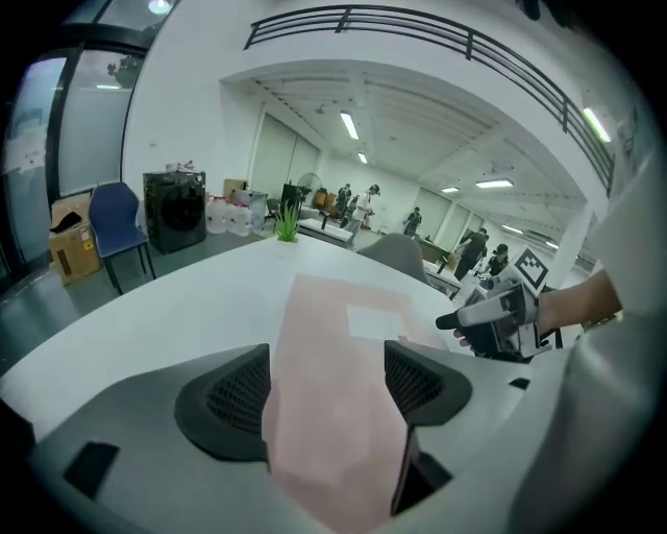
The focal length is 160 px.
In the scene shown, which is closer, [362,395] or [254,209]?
[362,395]

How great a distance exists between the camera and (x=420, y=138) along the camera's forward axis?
243.9cm

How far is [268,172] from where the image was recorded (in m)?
3.49

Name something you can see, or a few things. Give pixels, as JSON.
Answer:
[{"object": "folder", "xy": [334, 344]}]

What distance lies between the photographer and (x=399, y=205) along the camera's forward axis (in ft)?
18.89

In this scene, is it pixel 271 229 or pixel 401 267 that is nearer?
pixel 401 267

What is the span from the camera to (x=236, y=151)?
2.29 metres

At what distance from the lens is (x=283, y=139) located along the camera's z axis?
132.47 inches

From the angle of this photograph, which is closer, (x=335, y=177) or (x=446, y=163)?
(x=446, y=163)

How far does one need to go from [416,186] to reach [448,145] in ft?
11.25

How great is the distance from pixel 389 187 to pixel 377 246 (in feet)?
19.34

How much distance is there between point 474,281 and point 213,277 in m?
4.16

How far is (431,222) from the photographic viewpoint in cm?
551.7

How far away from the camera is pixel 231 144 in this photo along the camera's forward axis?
2.12 meters

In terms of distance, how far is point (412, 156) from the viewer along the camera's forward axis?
356.0 centimetres

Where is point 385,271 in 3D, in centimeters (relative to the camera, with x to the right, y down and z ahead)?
(17.1, 1.3, 45.9)

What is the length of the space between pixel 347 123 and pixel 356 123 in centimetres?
71.9

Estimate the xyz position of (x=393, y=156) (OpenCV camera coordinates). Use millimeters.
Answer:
(2026, -3449, 4100)
